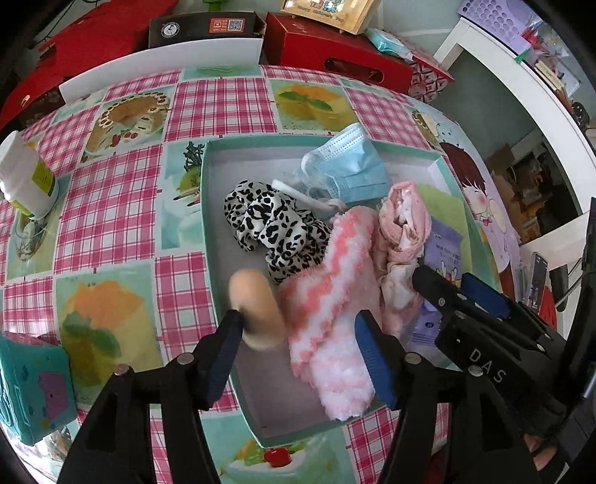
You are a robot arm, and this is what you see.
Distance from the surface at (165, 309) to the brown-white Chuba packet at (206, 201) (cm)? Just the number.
No brown-white Chuba packet in this image

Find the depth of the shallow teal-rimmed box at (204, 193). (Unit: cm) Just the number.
15.1

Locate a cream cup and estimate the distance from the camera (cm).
Not found

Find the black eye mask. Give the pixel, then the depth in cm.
Not in view

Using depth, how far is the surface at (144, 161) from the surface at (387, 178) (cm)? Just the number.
23.9

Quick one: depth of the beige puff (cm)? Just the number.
11.6

